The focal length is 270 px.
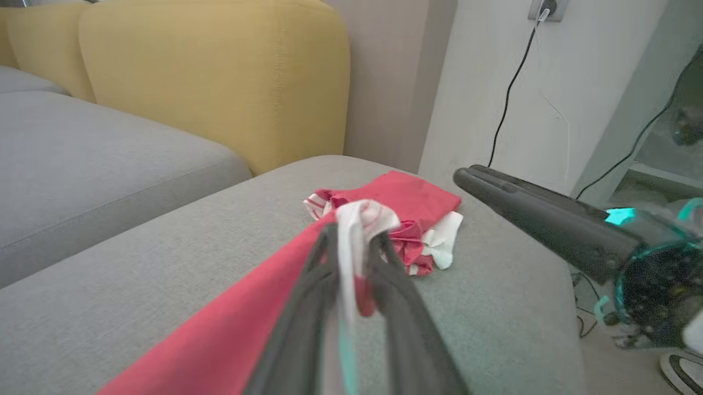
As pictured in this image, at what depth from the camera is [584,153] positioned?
0.78m

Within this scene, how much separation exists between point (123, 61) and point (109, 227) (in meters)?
0.81

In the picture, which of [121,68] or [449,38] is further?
[121,68]

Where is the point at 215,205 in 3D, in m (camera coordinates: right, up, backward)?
(-0.190, 0.005, -0.372)

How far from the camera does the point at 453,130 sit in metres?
0.95

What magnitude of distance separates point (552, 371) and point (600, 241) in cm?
17.2

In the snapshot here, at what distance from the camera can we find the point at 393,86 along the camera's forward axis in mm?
750

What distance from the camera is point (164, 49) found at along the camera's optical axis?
72.9cm

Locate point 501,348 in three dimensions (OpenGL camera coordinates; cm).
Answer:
(12.9, -12.0, -22.5)

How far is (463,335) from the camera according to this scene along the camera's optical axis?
23.0 cm

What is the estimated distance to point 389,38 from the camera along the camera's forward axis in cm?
70.5

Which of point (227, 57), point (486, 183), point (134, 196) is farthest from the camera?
point (227, 57)

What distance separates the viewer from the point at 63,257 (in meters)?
0.36

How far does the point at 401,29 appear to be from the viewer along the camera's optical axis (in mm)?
684

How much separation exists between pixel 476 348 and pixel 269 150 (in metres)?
0.60

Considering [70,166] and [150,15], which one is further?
[150,15]

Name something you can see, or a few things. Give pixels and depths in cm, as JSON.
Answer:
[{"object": "yellow backrest", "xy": [208, 71], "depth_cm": 66.0}]

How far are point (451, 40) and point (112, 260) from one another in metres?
1.00
